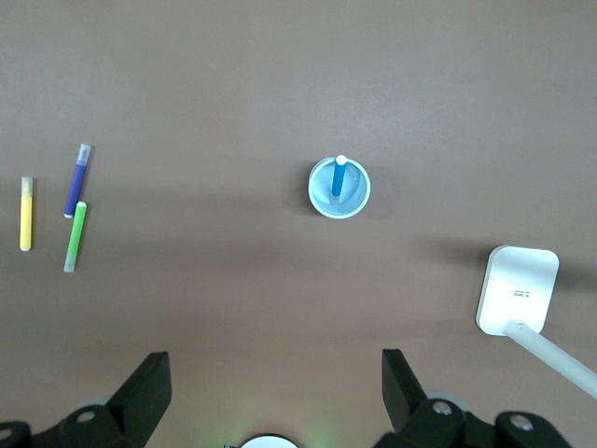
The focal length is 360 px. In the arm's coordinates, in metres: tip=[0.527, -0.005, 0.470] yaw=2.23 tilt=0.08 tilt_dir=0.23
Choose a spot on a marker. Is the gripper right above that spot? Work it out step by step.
Marker: pixel (337, 180)
Where the gripper would land: (300, 209)
Error right in the image ≈ 0.060 m
Error up in the image ≈ 0.052 m
Image right, in the arm's axes = (cos(yaw), sin(yaw)) = (cos(2.23), sin(2.23)) = (-0.612, 0.790)
Image up, in the arm's axes = (-sin(yaw), cos(yaw)) = (-0.790, -0.612)
Move = error right × image right + error up × image up = 0.060 × (-0.612, 0.790) + 0.052 × (-0.790, -0.612) = (-0.078, 0.016) m
Goal = tip + move = (0.527, -0.005) + (-0.078, 0.016) = (0.449, 0.011) m
Distance to move = √((-0.078)² + 0.016²) = 0.080 m
Lined up (within 0.02 m)? 0.080 ≥ 0.02, so no
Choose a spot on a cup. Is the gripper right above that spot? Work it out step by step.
Cup: pixel (354, 198)
Where the gripper would land: (300, 209)
Error right in the image ≈ 0.089 m
Error up in the image ≈ 0.023 m
Image right, in the arm's axes = (cos(yaw), sin(yaw)) = (cos(2.23), sin(2.23)) = (-0.612, 0.790)
Image up, in the arm's axes = (-sin(yaw), cos(yaw)) = (-0.790, -0.612)
Move = error right × image right + error up × image up = 0.089 × (-0.612, 0.790) + 0.023 × (-0.790, -0.612) = (-0.073, 0.056) m
Goal = tip + move = (0.527, -0.005) + (-0.073, 0.056) = (0.454, 0.051) m
Distance to move = √((-0.073)² + 0.056²) = 0.092 m
Lined up (within 0.02 m)? 0.092 ≥ 0.02, so no
